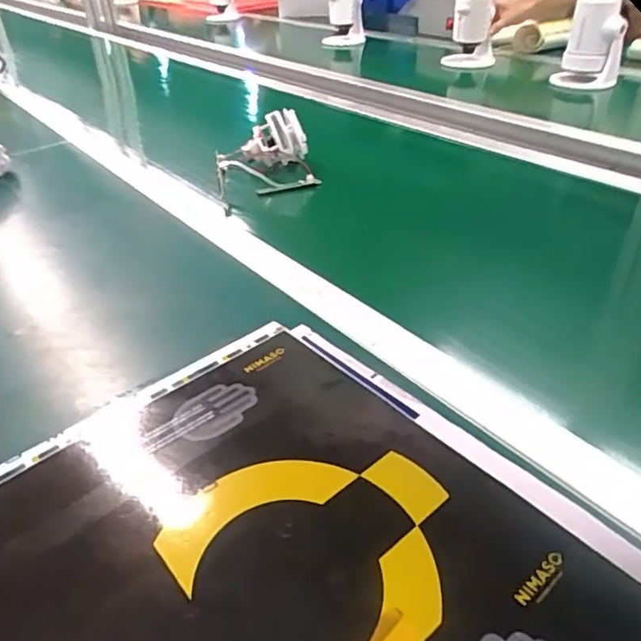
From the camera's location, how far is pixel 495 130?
829 millimetres

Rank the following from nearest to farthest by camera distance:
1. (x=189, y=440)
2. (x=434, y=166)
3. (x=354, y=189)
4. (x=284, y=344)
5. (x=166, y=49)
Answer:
(x=189, y=440)
(x=284, y=344)
(x=434, y=166)
(x=354, y=189)
(x=166, y=49)

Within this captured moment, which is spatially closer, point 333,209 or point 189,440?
point 189,440

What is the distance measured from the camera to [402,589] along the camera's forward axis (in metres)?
0.268

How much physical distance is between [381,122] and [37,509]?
75.1cm

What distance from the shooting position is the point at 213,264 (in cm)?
55.4

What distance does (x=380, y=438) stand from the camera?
0.342 m

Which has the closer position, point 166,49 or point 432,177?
point 432,177

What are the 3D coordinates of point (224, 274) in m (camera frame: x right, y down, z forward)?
(-0.096, -0.046, 0.544)

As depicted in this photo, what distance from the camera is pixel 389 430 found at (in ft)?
1.136

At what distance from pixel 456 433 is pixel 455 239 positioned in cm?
55.3

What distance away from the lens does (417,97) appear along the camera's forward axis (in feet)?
3.134

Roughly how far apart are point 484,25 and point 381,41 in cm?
37.1

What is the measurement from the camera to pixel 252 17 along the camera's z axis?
1.915 m

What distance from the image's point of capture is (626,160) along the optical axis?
0.666 metres

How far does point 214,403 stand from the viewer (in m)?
0.380

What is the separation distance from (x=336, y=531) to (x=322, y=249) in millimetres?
742

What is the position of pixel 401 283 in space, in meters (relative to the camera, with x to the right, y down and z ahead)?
(0.140, -0.064, 0.949)

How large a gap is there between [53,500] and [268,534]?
128 mm

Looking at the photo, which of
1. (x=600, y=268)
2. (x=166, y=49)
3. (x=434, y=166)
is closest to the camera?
(x=600, y=268)

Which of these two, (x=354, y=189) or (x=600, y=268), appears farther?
(x=354, y=189)

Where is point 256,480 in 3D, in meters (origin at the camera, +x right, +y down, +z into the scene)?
(-0.037, 0.094, 0.321)

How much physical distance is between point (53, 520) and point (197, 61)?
4.303ft
